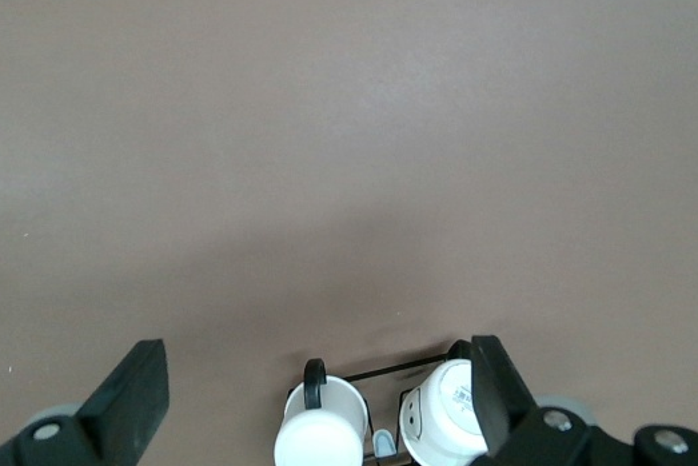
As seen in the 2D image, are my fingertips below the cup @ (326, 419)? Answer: No.
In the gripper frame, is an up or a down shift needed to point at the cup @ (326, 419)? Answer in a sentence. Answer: Move down.
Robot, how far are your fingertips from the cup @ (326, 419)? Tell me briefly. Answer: Approximately 39.8 cm.
